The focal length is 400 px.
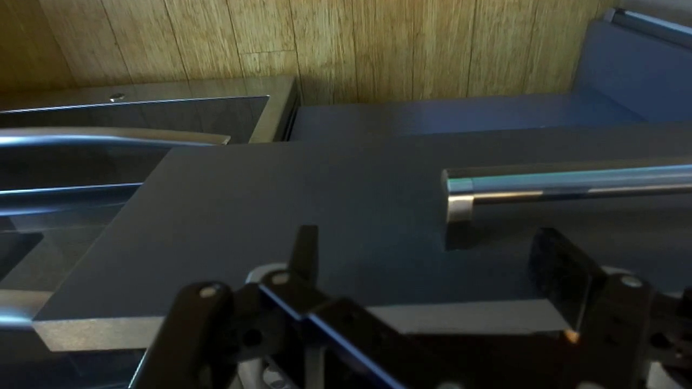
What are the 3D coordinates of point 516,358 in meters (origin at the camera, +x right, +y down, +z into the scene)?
(0.037, 0.036, 0.087)

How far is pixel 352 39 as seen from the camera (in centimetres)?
89.8

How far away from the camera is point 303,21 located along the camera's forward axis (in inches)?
34.58

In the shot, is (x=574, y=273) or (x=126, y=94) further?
(x=126, y=94)

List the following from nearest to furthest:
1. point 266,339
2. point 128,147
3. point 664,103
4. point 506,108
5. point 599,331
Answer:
point 599,331 → point 266,339 → point 128,147 → point 664,103 → point 506,108

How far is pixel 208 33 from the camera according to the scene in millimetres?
901

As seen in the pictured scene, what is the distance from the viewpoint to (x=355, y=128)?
2.801 ft

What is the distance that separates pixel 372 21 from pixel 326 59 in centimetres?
13.3

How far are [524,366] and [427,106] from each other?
35.43 inches

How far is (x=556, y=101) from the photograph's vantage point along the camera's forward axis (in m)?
0.929

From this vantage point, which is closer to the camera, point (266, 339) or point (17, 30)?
point (266, 339)

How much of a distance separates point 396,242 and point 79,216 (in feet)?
1.725

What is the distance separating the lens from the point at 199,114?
2.715ft

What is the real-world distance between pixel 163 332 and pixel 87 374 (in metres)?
0.287

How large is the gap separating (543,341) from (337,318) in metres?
0.049

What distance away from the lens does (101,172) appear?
1.966 ft

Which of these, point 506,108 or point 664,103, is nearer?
point 664,103

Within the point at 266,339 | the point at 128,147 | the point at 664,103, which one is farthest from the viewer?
the point at 664,103

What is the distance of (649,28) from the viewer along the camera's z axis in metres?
0.796

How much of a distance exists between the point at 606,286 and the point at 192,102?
0.899m

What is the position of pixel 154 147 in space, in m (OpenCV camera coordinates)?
(-0.282, -0.070, 0.575)

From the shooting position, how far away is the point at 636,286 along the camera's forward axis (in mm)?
113

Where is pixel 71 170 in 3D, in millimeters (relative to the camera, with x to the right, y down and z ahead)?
(-418, -38, 597)
